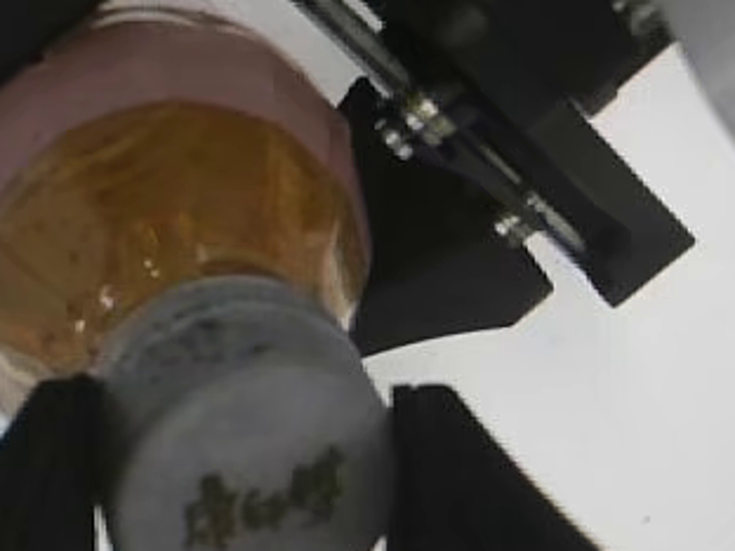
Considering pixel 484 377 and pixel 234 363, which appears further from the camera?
pixel 484 377

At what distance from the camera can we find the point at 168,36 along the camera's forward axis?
143mm

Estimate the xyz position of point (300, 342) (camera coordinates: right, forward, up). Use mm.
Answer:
(-6, 108, -6)

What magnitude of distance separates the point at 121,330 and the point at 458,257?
6.9cm

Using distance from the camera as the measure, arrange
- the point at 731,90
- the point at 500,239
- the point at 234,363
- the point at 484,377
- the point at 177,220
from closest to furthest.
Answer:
the point at 731,90
the point at 234,363
the point at 177,220
the point at 500,239
the point at 484,377

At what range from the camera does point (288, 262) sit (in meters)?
0.136

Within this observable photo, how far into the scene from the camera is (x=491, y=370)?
385mm

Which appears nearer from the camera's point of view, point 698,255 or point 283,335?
point 283,335

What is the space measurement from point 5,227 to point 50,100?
0.016 m

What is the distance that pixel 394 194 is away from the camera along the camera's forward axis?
0.179 m

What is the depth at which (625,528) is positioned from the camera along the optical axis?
43.4 centimetres

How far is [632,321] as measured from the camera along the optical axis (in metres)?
0.394

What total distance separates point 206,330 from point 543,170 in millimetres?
75

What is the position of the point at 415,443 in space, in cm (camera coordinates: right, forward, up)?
(0.4, 10.7, -1.5)

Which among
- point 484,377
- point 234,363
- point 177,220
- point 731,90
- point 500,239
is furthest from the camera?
point 484,377

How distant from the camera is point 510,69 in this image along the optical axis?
0.131m

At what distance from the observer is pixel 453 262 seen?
175 mm

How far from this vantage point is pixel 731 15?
0.084 meters

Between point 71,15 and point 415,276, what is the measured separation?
6.7cm

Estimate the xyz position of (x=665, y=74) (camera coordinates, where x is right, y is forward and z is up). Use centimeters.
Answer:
(8.9, 35.8, 6.1)

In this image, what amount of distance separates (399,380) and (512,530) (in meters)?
0.283

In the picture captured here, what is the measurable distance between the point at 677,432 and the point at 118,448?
345mm

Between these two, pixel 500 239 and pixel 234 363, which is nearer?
pixel 234 363
